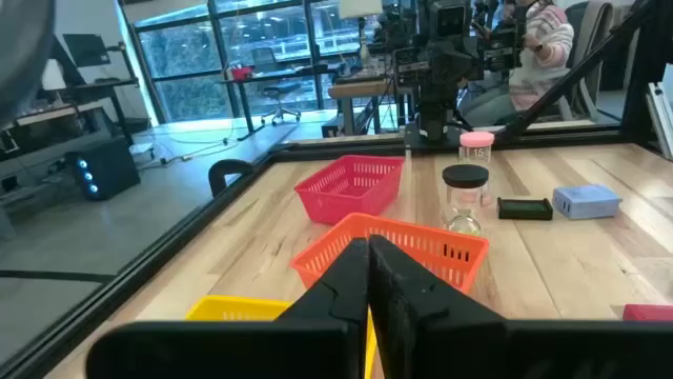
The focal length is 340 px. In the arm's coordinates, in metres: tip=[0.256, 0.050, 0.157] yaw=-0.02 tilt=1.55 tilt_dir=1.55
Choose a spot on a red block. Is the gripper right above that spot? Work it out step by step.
Red block: at (638, 312)
Spot straight below the gripper: below the image
Offset right in the image ≈ 0.208 m
Offset up in the image ≈ 0.118 m
Image right, in the arm's axes = (cos(yaw), sin(yaw)) = (cos(-0.02), sin(-0.02)) = (1.000, -0.020)
Image up, in the arm's axes = (-sin(yaw), cos(yaw)) = (0.020, 1.000)
Move = offset right × image right + offset up × image up = 0.208 × (1.000, -0.020) + 0.118 × (0.020, 1.000) = (0.210, 0.114) m
Goal = tip + move = (0.256, 0.050) + (0.210, 0.114) = (0.466, 0.164) m
Distance to move = √(0.210² + 0.114²) = 0.239 m
Lined up (within 0.02 m)? 0.239 ≥ 0.02, so no
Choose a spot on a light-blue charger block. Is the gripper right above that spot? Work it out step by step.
Light-blue charger block: at (585, 201)
Spot straight below the gripper: below the image
Offset right in the image ≈ 0.276 m
Offset up in the image ≈ 0.287 m
Image right, in the arm's axes = (cos(yaw), sin(yaw)) = (cos(-0.02), sin(-0.02)) = (1.000, -0.020)
Image up, in the arm's axes = (-sin(yaw), cos(yaw)) = (0.020, 1.000)
Move = offset right × image right + offset up × image up = 0.276 × (1.000, -0.020) + 0.287 × (0.020, 1.000) = (0.282, 0.281) m
Goal = tip + move = (0.256, 0.050) + (0.282, 0.281) = (0.538, 0.331) m
Distance to move = √(0.282² + 0.281²) = 0.398 m
Lined up (within 0.02 m)? 0.398 ≥ 0.02, so no
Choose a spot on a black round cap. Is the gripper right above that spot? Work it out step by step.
Black round cap: at (461, 175)
Spot straight below the gripper: below the image
Offset right in the image ≈ 0.108 m
Offset up in the image ≈ 0.238 m
Image right, in the arm's axes = (cos(yaw), sin(yaw)) = (cos(-0.02), sin(-0.02)) = (1.000, -0.020)
Image up, in the arm's axes = (-sin(yaw), cos(yaw)) = (0.020, 1.000)
Move = offset right × image right + offset up × image up = 0.108 × (1.000, -0.020) + 0.238 × (0.020, 1.000) = (0.113, 0.236) m
Goal = tip + move = (0.256, 0.050) + (0.113, 0.236) = (0.369, 0.286) m
Distance to move = √(0.113² + 0.236²) = 0.262 m
Lined up (within 0.02 m)? 0.262 ≥ 0.02, so no
